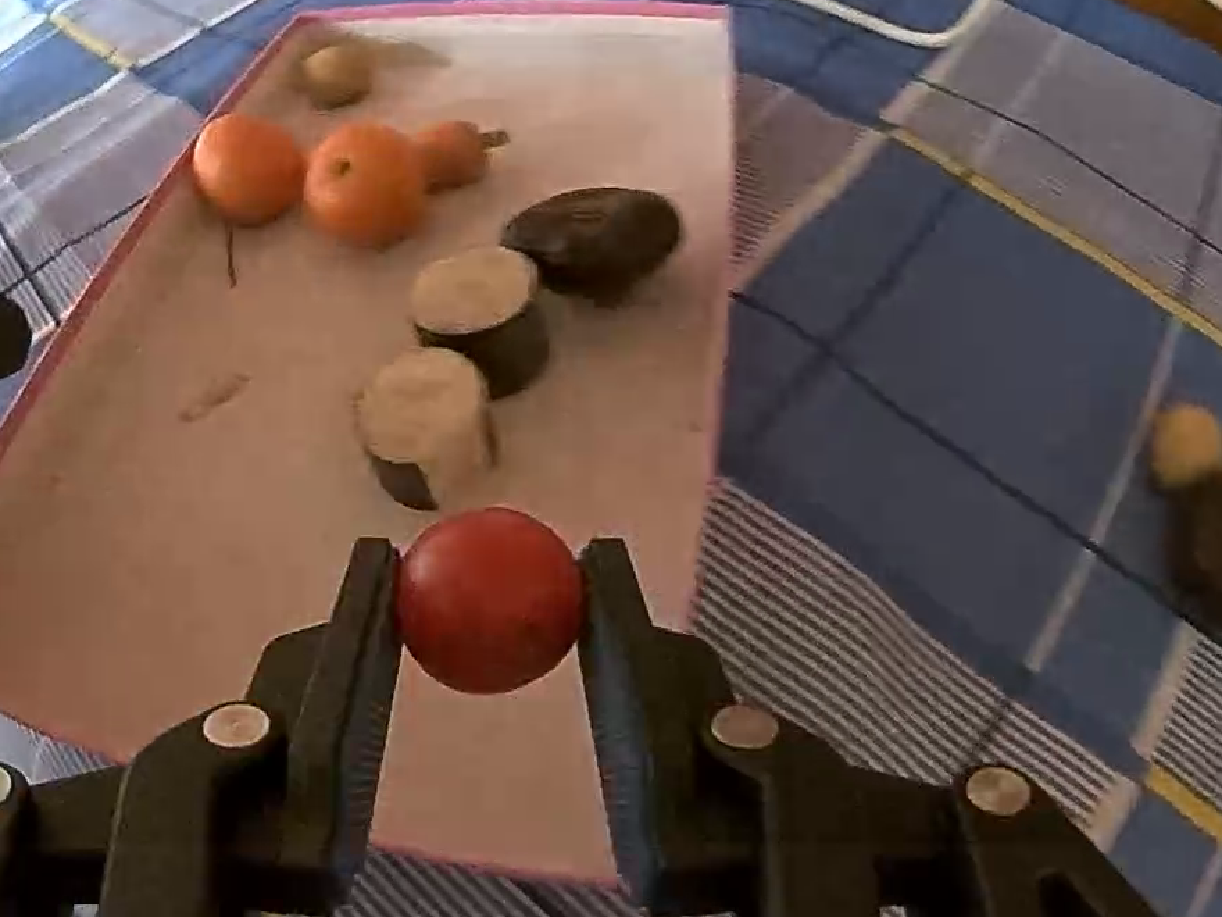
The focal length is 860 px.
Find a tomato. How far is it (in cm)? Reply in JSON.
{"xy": [486, 584], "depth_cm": 10.6}
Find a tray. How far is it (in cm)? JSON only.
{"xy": [170, 496], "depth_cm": 22.4}
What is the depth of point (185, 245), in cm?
28.8
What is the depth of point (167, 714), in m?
0.18
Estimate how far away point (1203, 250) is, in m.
0.23
